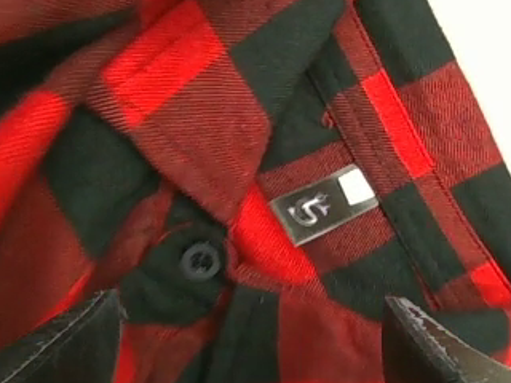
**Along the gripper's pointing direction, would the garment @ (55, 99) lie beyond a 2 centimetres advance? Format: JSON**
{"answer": true}

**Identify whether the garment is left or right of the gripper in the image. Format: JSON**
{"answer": "left"}

